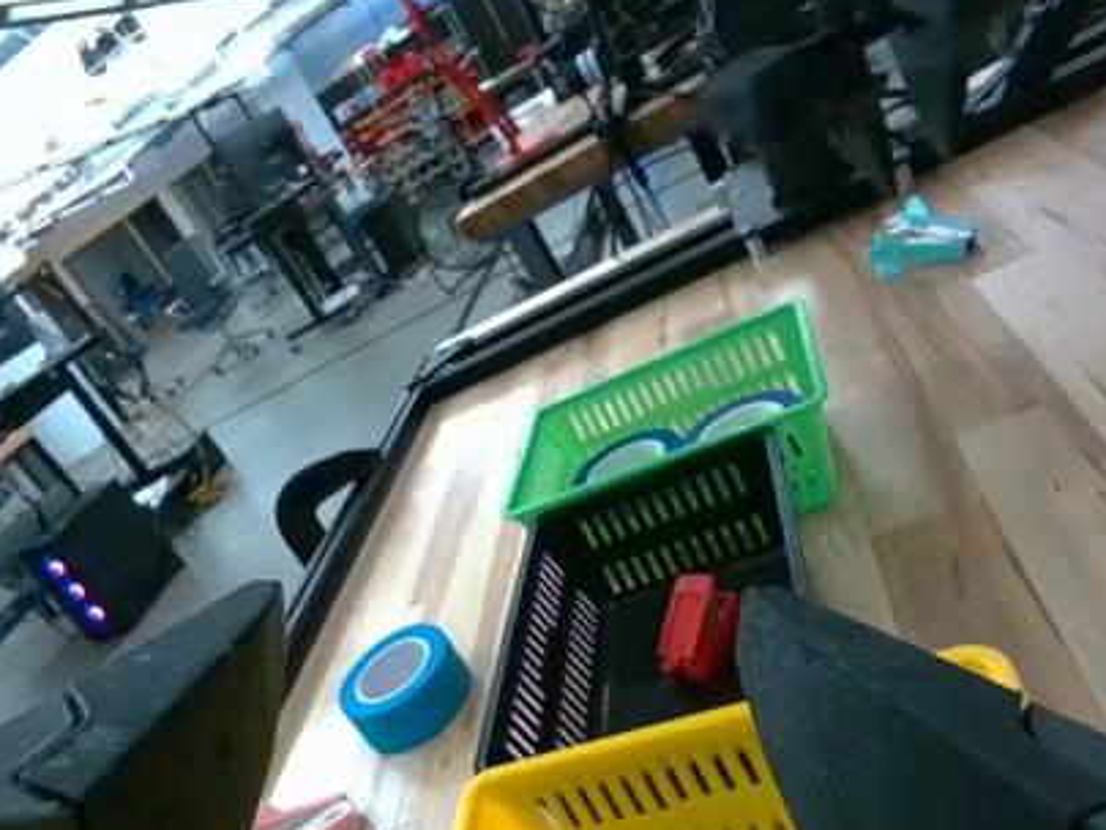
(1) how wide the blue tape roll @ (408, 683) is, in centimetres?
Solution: 5.8
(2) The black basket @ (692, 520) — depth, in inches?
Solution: 15.1
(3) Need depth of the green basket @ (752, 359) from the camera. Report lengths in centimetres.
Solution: 45.4
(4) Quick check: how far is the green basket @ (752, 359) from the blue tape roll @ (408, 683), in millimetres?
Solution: 239
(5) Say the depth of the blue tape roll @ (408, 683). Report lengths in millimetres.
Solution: 409
